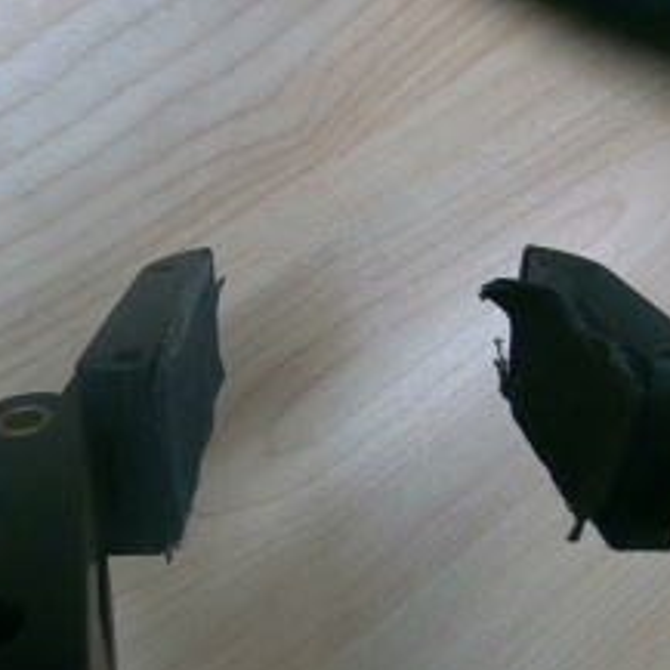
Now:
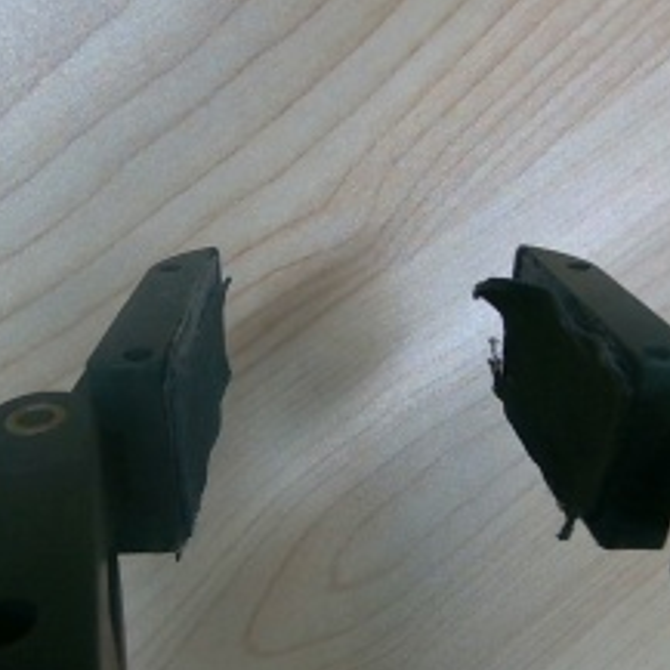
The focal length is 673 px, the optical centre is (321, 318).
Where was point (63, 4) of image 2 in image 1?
out of view
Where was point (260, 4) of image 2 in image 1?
out of view
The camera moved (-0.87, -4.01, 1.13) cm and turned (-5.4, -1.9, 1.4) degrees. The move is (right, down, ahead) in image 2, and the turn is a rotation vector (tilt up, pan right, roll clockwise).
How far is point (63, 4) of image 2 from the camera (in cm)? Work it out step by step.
Same point in image 1: out of view, so can't triangulate
Depth by eye: about 12.5 cm
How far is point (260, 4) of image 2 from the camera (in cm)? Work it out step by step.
Same point in image 1: out of view, so can't triangulate
Depth by eye: about 13.0 cm
